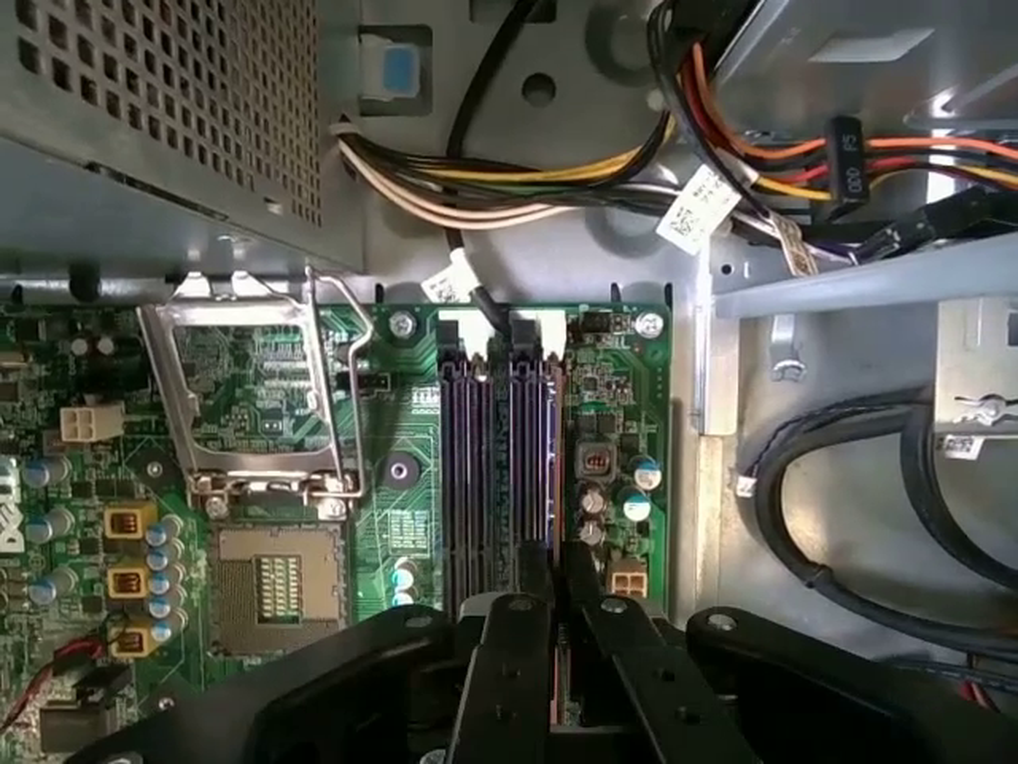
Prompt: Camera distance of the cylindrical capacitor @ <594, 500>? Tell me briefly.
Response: 17.5 cm from the camera.

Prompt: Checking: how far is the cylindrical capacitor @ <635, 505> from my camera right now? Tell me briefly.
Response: 17.8 cm or so.

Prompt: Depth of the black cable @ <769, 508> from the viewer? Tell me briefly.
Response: Approximately 19.6 cm.

